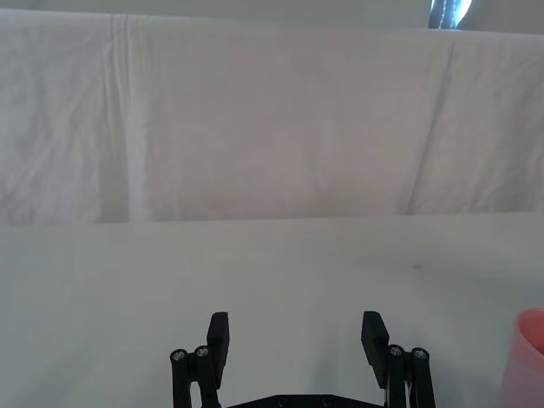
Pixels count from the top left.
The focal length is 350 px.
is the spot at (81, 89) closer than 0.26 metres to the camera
No.
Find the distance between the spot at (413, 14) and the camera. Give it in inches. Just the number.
23.8
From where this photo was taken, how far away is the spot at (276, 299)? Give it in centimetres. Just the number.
39.7
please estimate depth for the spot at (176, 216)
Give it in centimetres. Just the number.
61.8
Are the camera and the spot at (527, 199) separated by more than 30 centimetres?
Yes.
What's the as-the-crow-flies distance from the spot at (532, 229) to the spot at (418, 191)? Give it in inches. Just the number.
7.5
